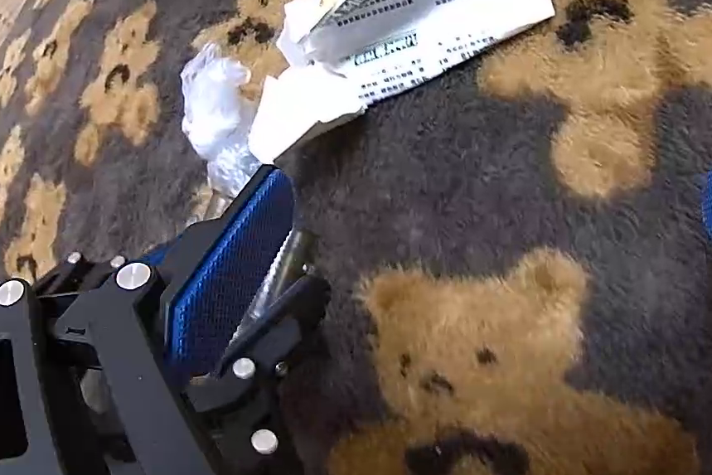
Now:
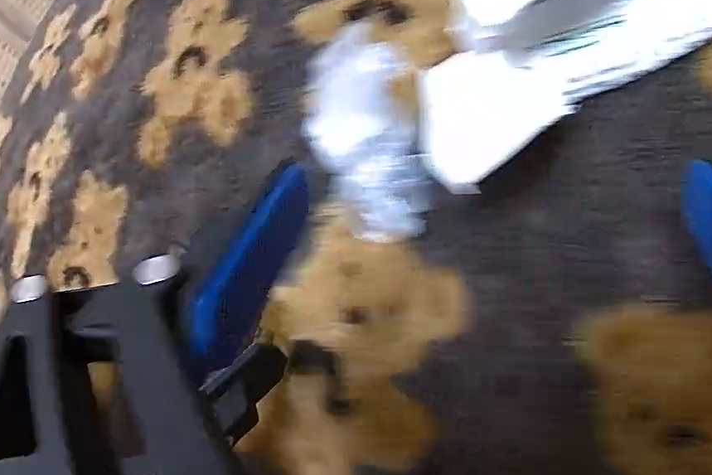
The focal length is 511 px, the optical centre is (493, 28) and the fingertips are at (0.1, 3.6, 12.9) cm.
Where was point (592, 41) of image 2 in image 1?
[388, 51]
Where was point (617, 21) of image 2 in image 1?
[411, 35]
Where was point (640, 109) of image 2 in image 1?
[423, 109]
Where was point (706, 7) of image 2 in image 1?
[486, 21]
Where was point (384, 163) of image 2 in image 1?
[236, 150]
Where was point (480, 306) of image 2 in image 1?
[294, 265]
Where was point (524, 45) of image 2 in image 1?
[338, 56]
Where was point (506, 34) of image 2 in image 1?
[324, 48]
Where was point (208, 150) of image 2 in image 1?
[126, 149]
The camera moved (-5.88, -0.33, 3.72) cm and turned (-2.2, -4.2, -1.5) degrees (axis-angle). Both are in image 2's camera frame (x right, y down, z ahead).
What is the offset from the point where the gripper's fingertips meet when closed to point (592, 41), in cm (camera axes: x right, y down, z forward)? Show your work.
Same point in image 1: (388, 51)
Lens distortion: small
With the camera's turn undone = (388, 51) rotated by (2.2, 4.2, 1.5) degrees = (426, 29)
Shift in x = 426 − 592 = -166 px
Pixels from centre = 426 − 493 = -67 px
Depth = (focal length × move right − pixels from centre × move ahead) ÷ shift = (511 × (-5.88) − (-67) × 3.72) ÷ (-166) = (-3004.68 − (-249.24)) ÷ (-166) = -2755.44 ÷ (-166) = 16.6 cm
Right of the camera = (x − centre x) × depth ÷ focal length = (592 − 493) × 16.6 ÷ 511 = 3.2 cm
Down from the camera = (y − centre y) × depth ÷ focal length = (41 − 28) × 16.6 ÷ 511 = 0.4 cm
Offset = (right, down, depth) − fingertips = (3.2, 0.4, 16.6) − (0.1, 3.6, 12.9) = (3.1, -3.2, 3.7) cm
Between the fingers? no
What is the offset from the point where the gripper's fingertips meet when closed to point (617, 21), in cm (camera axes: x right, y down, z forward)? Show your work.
Same point in image 1: (411, 35)
Lens distortion: small
With the camera's turn undone = (411, 35) rotated by (2.2, 4.2, 1.5) degrees = (449, 14)
Shift in x = 449 − 617 = -168 px
Pixels from centre = 449 − 493 = -44 px
Depth = (focal length × move right − pixels from centre × move ahead) ÷ shift = (511 × (-5.88) − (-44) × 3.72) ÷ (-168) = (-3004.68 − (-163.68)) ÷ (-168) = -2841 ÷ (-168) = 16.9 cm
Right of the camera = (x − centre x) × depth ÷ focal length = (617 − 493) × 16.9 ÷ 511 = 4.1 cm
Down from the camera = (y − centre y) × depth ÷ focal length = (21 − 28) × 16.9 ÷ 511 = -0.2 cm
Offset = (right, down, depth) − fingertips = (4.1, -0.2, 16.9) − (0.1, 3.6, 12.9) = (4.0, -3.8, 4.0) cm
Between the fingers? no
